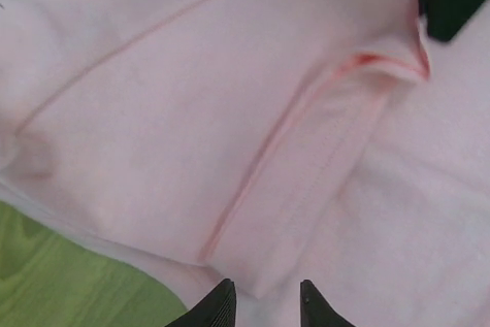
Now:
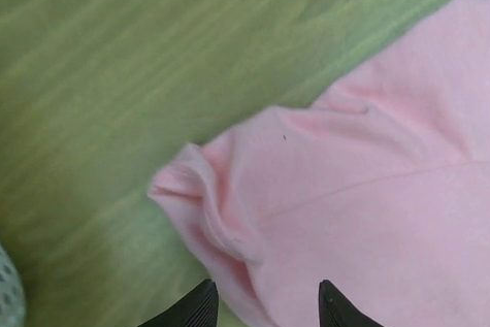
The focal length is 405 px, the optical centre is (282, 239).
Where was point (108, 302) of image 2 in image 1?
out of view
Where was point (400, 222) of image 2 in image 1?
[247, 74]
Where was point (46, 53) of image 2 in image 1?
out of view
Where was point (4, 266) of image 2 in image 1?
out of view
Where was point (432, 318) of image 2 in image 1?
[332, 182]
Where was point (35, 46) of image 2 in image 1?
out of view
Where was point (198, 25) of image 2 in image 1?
out of view
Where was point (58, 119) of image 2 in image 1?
out of view
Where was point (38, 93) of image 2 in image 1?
out of view
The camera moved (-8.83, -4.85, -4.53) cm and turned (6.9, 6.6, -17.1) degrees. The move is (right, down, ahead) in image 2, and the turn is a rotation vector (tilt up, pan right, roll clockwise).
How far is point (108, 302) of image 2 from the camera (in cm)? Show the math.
In image 1: out of view, so can't triangulate
Depth by eye ≈ 22.6 cm
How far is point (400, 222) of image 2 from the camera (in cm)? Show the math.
In image 1: (247, 74)
Lens distortion: small
Without the rotation = (247, 74) rotated by (-6.9, -6.6, 17.1) degrees = (244, 117)
Disparity in x = 244 - 400 = -156 px
Pixels from centre = 244 - 282 = -38 px
Depth = (focal length × move right - pixels from centre × move ahead) / disparity = (405 × (-8.83) - (-38) × (-4.53)) / (-156) = (-3576.15 - 172.14) / (-156) = -3748.29 / (-156) = 24.0 cm
